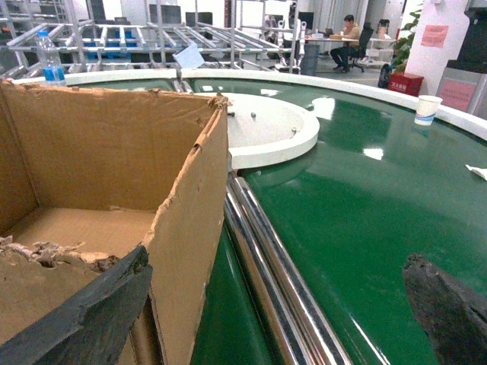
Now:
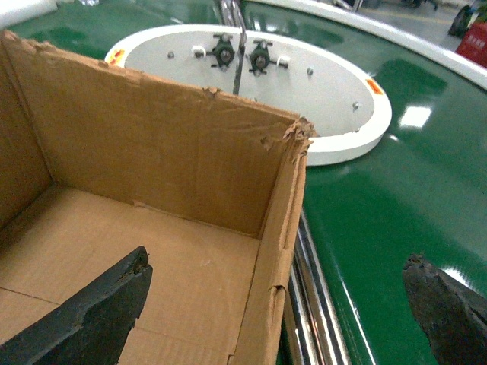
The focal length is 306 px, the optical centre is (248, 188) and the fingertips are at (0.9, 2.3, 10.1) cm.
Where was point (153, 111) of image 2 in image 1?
[115, 116]
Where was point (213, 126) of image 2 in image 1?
[160, 118]
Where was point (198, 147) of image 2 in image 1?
[153, 139]
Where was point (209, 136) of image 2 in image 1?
[159, 127]
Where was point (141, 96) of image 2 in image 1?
[105, 106]
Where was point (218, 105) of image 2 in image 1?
[160, 100]
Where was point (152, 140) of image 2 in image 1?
[117, 141]
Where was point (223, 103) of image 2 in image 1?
[164, 98]
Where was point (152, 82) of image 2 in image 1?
[112, 93]
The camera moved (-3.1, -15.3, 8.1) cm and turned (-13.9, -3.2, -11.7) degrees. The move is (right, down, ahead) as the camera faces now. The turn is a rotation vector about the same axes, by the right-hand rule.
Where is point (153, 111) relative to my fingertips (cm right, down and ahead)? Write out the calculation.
Match in image 1: (115, 116)
Lens distortion: small
Without the rotation = (115, 116) rotated by (13.9, 3.2, 11.7) degrees = (149, 7)
Shift in y = 7 - 111 = -104 px
Pixels from centre = 7 - 188 = -181 px
Depth = (focal length · move down - pixels from centre · move ahead) / shift = (306 · (-15.3) - (-181) · 8.1) / (-104) = (-4681.8 - (-1466.1)) / (-104) = -3215.7 / (-104) = 30.9 cm
Right of the camera = (x - centre x) · depth / focal length = (153 - 248) · 30.9 / 306 = -9.6 cm
Down from the camera = (y - centre y) · depth / focal length = (111 - 188) · 30.9 / 306 = -7.8 cm
Offset = (right, down, depth) - fingertips = (-9.6, -7.8, 30.9) - (0.9, 2.3, 10.1) = (-10.5, -10.1, 20.8) cm
Would closing now pinch that exact spot? no
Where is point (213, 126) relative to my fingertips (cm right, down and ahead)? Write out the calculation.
Match in image 1: (160, 118)
Lens distortion: small
Without the rotation = (160, 118) rotated by (13.9, 3.2, 11.7) degrees = (196, 19)
Shift in y = 19 - 126 = -107 px
Pixels from centre = 19 - 188 = -169 px
Depth = (focal length · move down - pixels from centre · move ahead) / shift = (306 · (-15.3) - (-169) · 8.1) / (-107) = (-4681.8 - (-1368.9)) / (-107) = -3312.9 / (-107) = 31.0 cm
Right of the camera = (x - centre x) · depth / focal length = (213 - 248) · 31.0 / 306 = -3.5 cm
Down from the camera = (y - centre y) · depth / focal length = (126 - 188) · 31.0 / 306 = -6.3 cm
Offset = (right, down, depth) - fingertips = (-3.5, -6.3, 31.0) - (0.9, 2.3, 10.1) = (-4.4, -8.6, 20.9) cm
Would closing now pinch that exact spot? no
